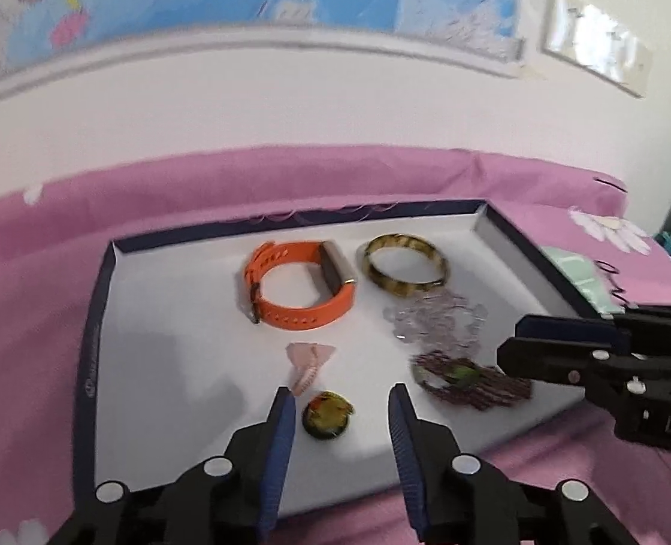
The distance of the orange watch at column 301, row 291 from the pink hair clip at column 310, row 363 is about 5.5 centimeters.
The distance of the spot at column 471, row 318 from the spot at column 630, row 399 is about 13.6 centimeters.
The distance of the spot at column 280, row 166 from the spot at column 163, row 42 is about 15.2 centimeters.
